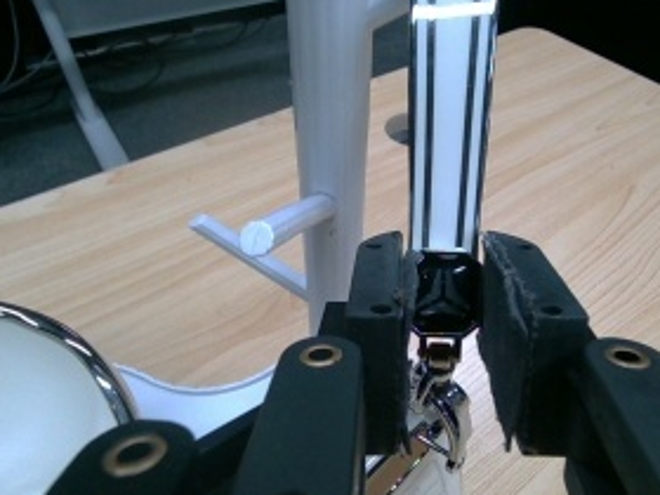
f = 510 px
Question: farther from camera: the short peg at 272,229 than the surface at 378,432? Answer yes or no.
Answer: yes

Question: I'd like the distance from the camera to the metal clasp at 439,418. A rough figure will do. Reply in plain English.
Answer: The camera sees the metal clasp at 439,418 at a depth of 10 centimetres.

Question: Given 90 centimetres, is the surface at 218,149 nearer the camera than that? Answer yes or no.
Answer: yes

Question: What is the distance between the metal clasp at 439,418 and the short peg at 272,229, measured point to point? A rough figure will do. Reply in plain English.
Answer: distance from the metal clasp at 439,418 to the short peg at 272,229 is roughly 5 centimetres

